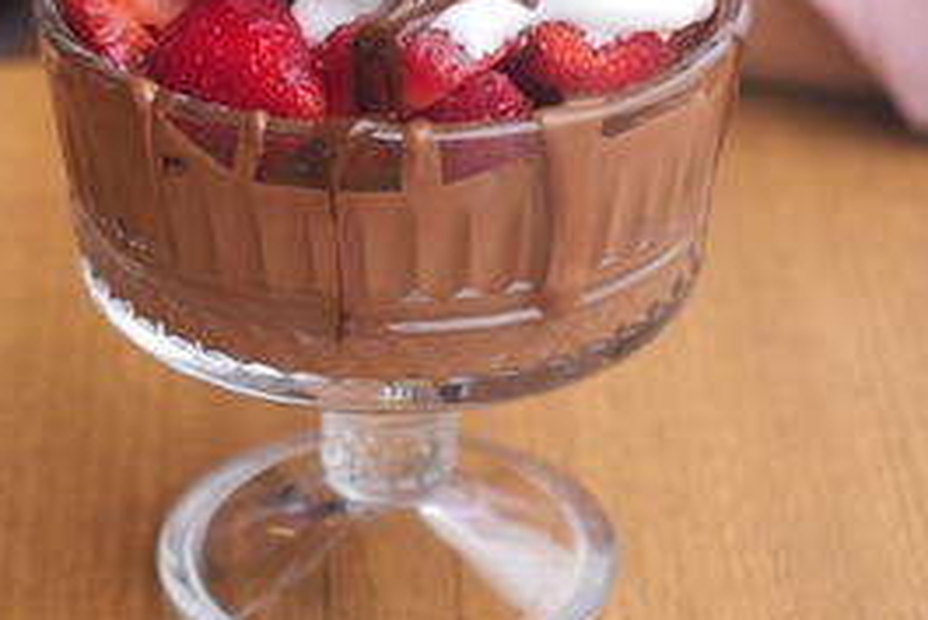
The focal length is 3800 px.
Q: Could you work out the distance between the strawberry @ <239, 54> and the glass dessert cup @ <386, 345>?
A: Approx. 2 in.
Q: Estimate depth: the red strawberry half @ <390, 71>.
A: Approx. 23 in.
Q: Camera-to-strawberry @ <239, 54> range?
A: Approx. 23 in.
